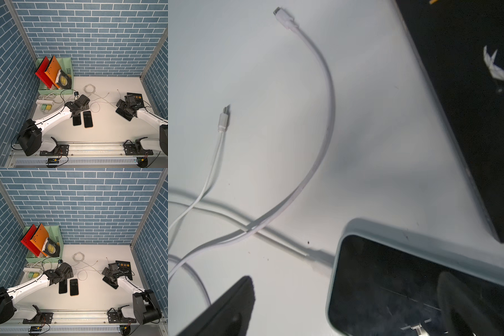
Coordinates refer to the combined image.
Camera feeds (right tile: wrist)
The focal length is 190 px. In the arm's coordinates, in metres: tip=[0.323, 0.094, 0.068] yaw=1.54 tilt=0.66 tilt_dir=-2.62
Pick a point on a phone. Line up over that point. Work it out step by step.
Phone: pixel (389, 276)
Going straight down, the gripper lands at: (367, 250)
Offset right in the picture: about 0.016 m
Offset up in the picture: about -0.015 m
Picture right, in the arm's axes = (cos(yaw), sin(yaw)) = (cos(1.54), sin(1.54)) = (0.031, 1.000)
Picture up, in the arm's axes = (-sin(yaw), cos(yaw)) = (-1.000, 0.031)
Move = offset right * picture right + offset up * picture up = 0.016 * (0.031, 1.000) + (-0.015) * (-1.000, 0.031) = (0.015, 0.016) m
Target = tip + move = (0.323, 0.094) + (0.015, 0.016) = (0.338, 0.110) m
Distance to move = sqrt(0.015^2 + 0.016^2) = 0.022 m
Lined up before moving (within 0.02 m)? 0.022 >= 0.02, so no
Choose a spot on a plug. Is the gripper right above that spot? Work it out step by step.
Plug: pixel (319, 258)
Going straight down, the gripper lands at: (367, 250)
Offset right in the picture: about -0.044 m
Offset up in the picture: about -0.012 m
Picture right, in the arm's axes = (cos(yaw), sin(yaw)) = (cos(1.54), sin(1.54)) = (0.031, 1.000)
Picture up, in the arm's axes = (-sin(yaw), cos(yaw)) = (-1.000, 0.031)
Move = offset right * picture right + offset up * picture up = -0.044 * (0.031, 1.000) + (-0.012) * (-1.000, 0.031) = (0.011, -0.044) m
Target = tip + move = (0.323, 0.094) + (0.011, -0.044) = (0.334, 0.050) m
Distance to move = sqrt(0.011^2 + (-0.044)^2) = 0.045 m
Lined up (within 0.02 m)? 0.045 >= 0.02, so no
